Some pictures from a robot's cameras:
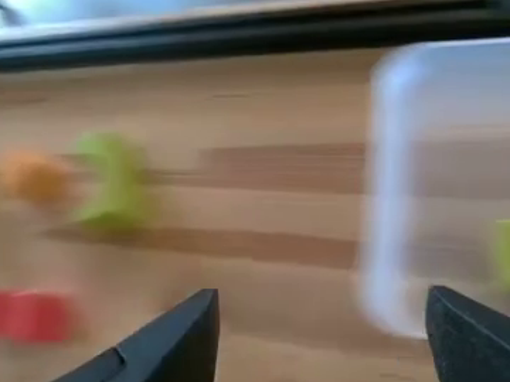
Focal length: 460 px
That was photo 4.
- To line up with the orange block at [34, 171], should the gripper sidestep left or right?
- Left.
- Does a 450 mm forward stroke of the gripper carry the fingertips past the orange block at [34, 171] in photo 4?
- Yes.
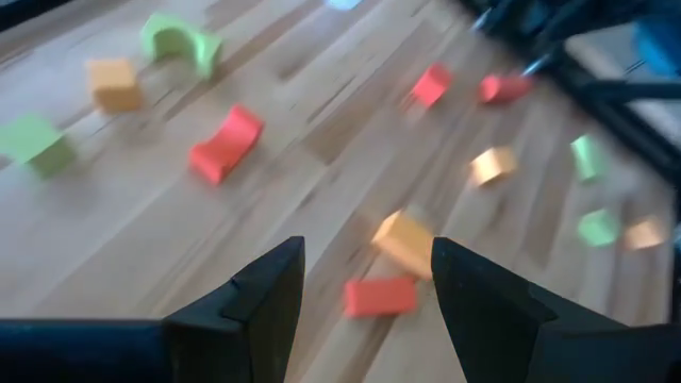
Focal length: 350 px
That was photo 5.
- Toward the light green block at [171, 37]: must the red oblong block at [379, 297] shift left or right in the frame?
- Left.
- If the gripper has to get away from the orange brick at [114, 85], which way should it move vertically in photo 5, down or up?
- Down.
